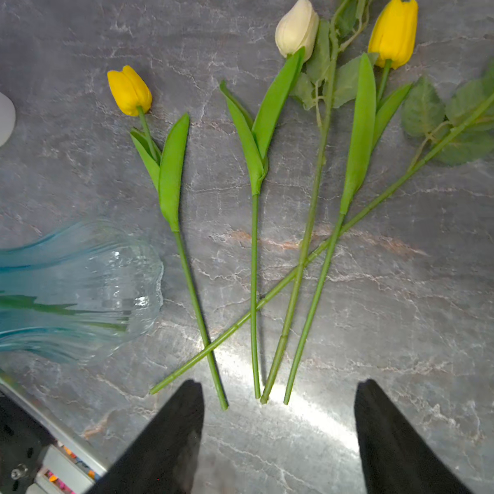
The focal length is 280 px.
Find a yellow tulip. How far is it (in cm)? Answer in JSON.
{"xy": [130, 91], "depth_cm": 27.0}
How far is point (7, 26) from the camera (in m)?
0.354
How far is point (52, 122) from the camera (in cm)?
32.5
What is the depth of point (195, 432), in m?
0.091
